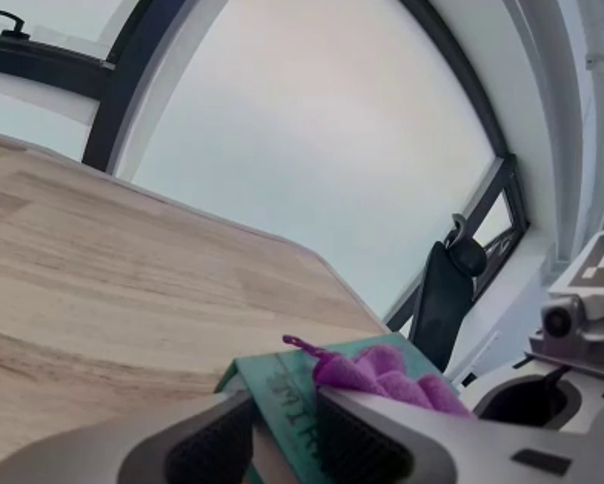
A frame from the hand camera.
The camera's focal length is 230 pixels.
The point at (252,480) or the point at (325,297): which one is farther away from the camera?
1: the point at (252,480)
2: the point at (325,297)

2

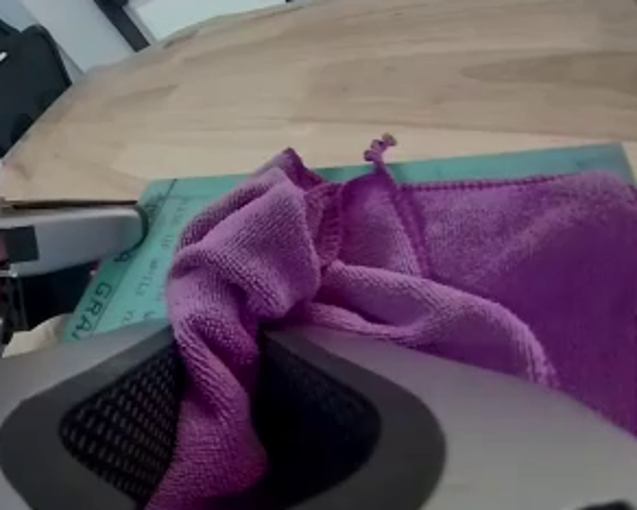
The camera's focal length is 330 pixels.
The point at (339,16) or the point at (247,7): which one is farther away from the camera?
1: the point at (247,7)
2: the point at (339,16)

1

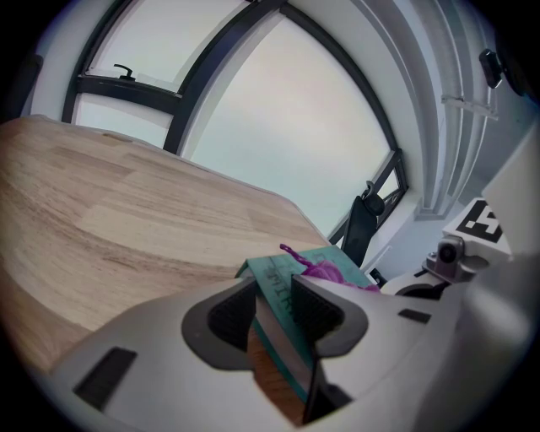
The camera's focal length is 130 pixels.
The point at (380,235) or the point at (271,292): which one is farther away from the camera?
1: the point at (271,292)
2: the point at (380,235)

2

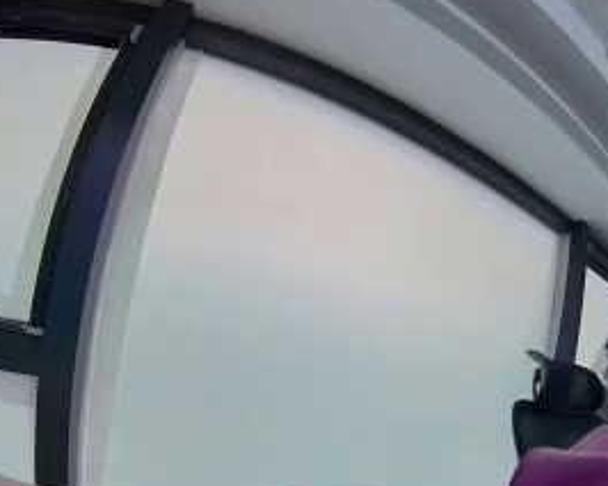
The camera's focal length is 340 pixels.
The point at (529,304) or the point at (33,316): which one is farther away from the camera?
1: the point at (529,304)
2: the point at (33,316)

1

